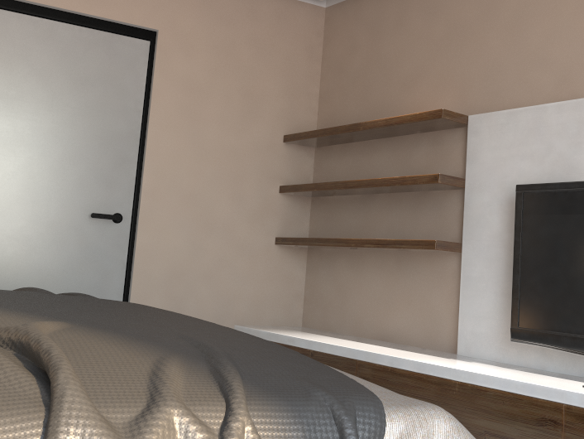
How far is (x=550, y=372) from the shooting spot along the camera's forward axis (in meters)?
3.14

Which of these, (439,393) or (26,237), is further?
(26,237)

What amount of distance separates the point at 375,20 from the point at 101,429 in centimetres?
391

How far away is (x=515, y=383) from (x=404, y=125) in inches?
60.4

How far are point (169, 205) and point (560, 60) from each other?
232 cm

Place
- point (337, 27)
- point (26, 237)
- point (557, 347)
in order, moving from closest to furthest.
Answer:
point (557, 347), point (26, 237), point (337, 27)

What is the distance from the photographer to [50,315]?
1.42 meters

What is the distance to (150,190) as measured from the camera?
428cm

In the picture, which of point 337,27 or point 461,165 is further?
point 337,27

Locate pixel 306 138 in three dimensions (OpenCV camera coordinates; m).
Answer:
(0.09, -0.50, 4.45)

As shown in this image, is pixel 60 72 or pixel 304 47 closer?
pixel 60 72

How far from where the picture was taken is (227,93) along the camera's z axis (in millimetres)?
4497

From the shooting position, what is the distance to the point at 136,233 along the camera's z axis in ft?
13.9

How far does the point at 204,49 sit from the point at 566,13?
215cm

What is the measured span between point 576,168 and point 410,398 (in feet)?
7.51

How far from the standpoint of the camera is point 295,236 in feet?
15.4

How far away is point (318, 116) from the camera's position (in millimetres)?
4758

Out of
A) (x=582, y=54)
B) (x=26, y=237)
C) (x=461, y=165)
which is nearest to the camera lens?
(x=582, y=54)

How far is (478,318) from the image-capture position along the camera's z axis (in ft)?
11.5

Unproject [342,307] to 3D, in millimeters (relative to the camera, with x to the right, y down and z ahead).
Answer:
(305, 524, 4376)

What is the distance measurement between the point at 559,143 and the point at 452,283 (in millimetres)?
914

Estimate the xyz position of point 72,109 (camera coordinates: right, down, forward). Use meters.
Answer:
(-1.23, -0.62, 4.15)

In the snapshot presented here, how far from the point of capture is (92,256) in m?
4.18
